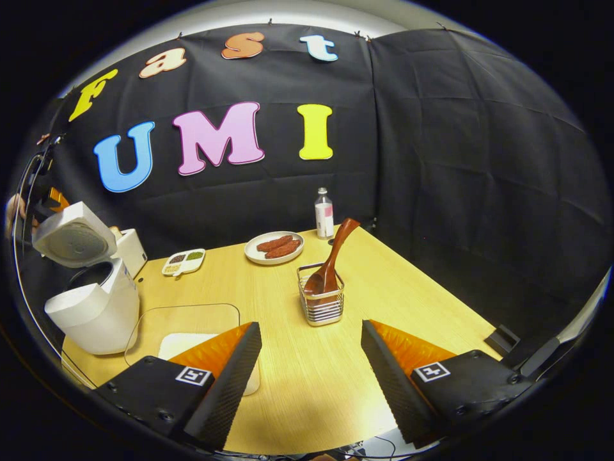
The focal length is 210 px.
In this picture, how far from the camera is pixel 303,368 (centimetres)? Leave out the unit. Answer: 26.2
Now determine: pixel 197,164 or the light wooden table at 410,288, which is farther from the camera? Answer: pixel 197,164
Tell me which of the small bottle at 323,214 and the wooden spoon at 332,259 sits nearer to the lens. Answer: wooden spoon
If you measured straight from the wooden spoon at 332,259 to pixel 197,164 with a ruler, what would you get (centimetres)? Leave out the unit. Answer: 67.6
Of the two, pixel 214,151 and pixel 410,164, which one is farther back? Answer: pixel 410,164
